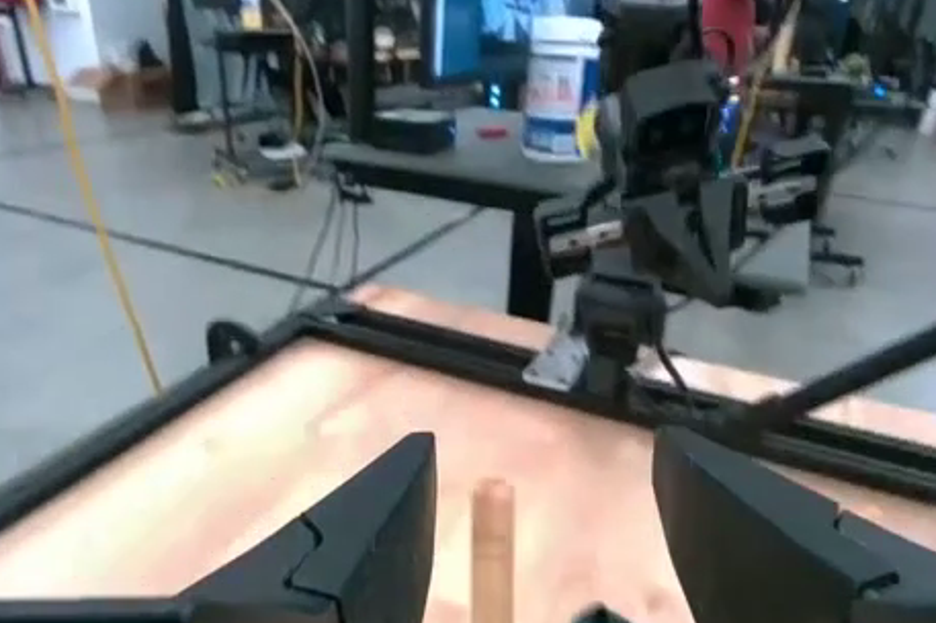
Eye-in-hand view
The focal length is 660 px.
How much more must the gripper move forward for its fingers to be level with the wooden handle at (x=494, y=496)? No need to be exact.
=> 5 inches
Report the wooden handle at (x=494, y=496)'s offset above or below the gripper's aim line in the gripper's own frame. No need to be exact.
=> 3 inches down
